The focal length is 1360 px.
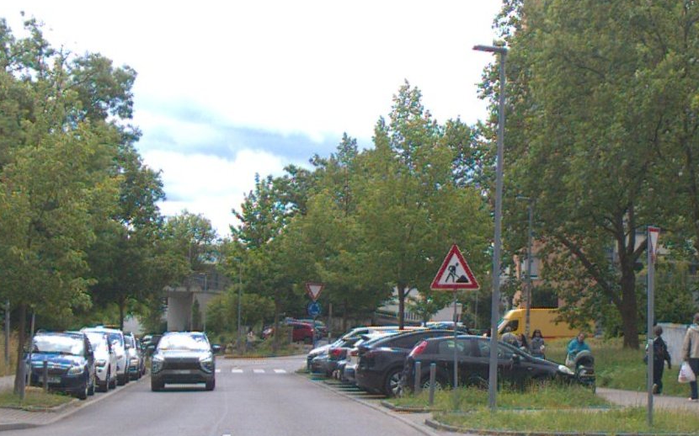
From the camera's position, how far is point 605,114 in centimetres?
5187

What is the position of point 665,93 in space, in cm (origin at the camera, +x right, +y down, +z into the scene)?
(1081, -404, 4655)

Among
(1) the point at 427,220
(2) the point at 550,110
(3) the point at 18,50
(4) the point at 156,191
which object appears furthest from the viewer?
(3) the point at 18,50

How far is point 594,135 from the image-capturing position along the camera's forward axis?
163 feet

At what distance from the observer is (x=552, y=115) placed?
53.3 m

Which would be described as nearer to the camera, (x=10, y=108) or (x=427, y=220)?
(x=427, y=220)

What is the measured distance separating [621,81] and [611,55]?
315 cm

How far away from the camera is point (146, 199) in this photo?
194ft

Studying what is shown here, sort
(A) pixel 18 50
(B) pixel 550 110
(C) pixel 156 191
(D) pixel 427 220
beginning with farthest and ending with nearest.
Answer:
(A) pixel 18 50 → (C) pixel 156 191 → (B) pixel 550 110 → (D) pixel 427 220

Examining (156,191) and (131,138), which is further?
(131,138)

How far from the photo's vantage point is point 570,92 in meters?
53.0

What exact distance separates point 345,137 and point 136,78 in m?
14.9

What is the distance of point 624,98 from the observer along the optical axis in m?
48.1

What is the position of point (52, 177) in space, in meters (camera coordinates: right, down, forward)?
(-5.88, -0.76, 27.22)

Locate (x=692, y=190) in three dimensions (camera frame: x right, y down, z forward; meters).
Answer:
(13.44, -1.04, 53.17)

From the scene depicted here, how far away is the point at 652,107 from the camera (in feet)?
155

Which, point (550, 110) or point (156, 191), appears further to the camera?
point (156, 191)

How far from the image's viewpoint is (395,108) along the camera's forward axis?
45274 mm

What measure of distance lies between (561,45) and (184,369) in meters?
20.8

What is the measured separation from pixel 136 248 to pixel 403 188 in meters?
17.3

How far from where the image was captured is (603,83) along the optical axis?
54902 mm

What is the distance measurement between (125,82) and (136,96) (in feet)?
2.71

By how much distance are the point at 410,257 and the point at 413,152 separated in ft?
12.2
